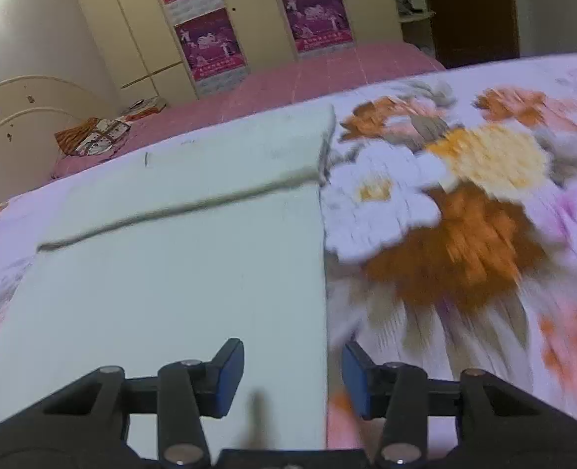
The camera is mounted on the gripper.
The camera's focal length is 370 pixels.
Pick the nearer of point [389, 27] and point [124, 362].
Comparing point [389, 27] and point [124, 362], the smaller distance from the camera belongs to point [124, 362].
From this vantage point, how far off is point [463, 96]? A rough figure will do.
The depth of point [463, 96] is 0.39 m.
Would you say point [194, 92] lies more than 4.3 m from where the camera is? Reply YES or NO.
NO.
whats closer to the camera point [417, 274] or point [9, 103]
Comparing point [417, 274] with point [9, 103], the nearer to the camera is point [417, 274].
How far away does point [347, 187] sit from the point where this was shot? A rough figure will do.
Looking through the camera, point [347, 187] is about 0.31 m away.
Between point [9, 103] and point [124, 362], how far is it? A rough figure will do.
The straight-line distance between point [124, 362] and point [9, 103] is 1.87 m.
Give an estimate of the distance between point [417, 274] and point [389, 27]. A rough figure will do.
The direct distance between point [417, 274] and point [389, 27] works out to 2.47 m.
